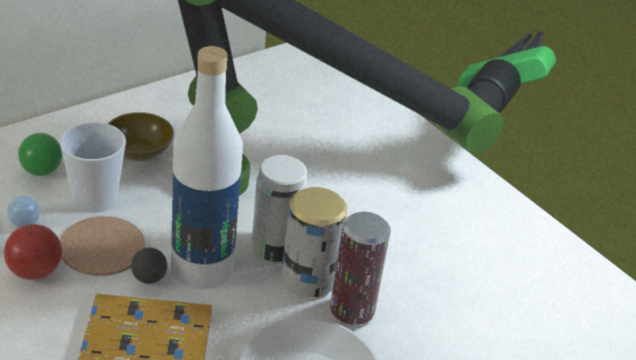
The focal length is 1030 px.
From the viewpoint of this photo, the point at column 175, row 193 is 1.2 m away.
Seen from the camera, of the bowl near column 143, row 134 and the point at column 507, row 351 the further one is the bowl near column 143, row 134.
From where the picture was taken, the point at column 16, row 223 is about 1.2 m away.
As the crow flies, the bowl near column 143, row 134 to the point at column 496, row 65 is 0.5 m.
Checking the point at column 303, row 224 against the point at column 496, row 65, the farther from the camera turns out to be the point at column 496, row 65.
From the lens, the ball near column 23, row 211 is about 1.2 m away.
